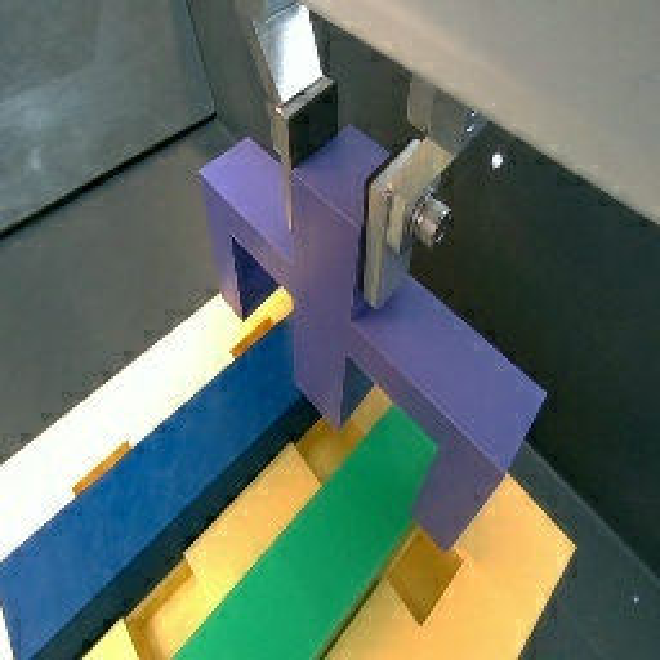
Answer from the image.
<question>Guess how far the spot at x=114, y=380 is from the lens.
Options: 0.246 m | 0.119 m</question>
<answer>0.246 m</answer>
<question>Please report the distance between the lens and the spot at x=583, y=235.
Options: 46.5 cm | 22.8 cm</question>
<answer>22.8 cm</answer>
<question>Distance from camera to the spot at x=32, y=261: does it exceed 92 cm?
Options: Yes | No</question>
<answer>No</answer>
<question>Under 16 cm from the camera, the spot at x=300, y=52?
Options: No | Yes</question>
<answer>Yes</answer>
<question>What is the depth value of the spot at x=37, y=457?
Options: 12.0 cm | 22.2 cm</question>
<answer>22.2 cm</answer>
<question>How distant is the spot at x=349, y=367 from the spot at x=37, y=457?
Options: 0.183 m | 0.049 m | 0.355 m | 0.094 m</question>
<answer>0.183 m</answer>
